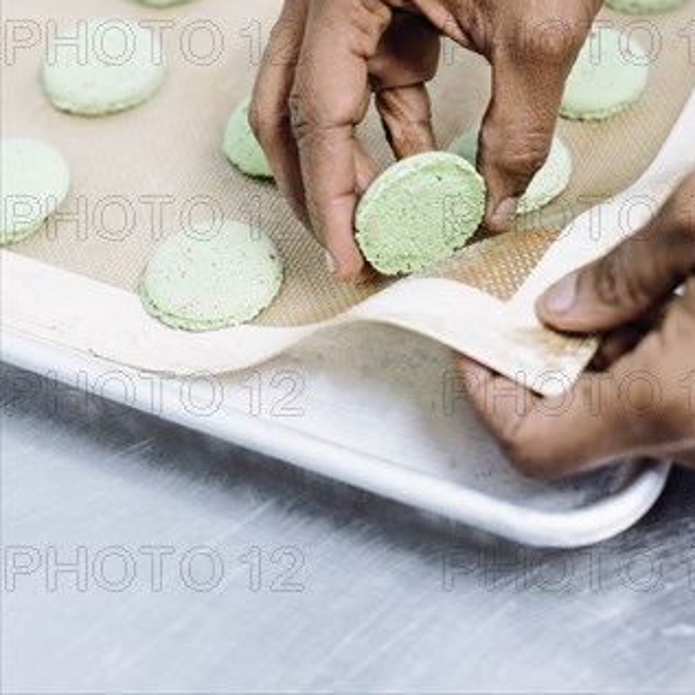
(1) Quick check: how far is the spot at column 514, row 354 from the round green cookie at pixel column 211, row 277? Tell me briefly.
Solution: Estimated: 10 cm.
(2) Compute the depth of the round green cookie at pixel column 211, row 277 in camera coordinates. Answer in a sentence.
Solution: It's 66 cm away.
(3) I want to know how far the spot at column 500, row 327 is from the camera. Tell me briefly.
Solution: Roughly 60 cm from the viewpoint.
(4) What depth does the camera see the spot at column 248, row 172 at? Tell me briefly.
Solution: Depth: 70 cm.
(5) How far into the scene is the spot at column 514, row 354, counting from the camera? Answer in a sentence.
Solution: Its depth is about 60 cm.
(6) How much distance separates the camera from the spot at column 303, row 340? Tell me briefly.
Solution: Somewhere near 64 cm.
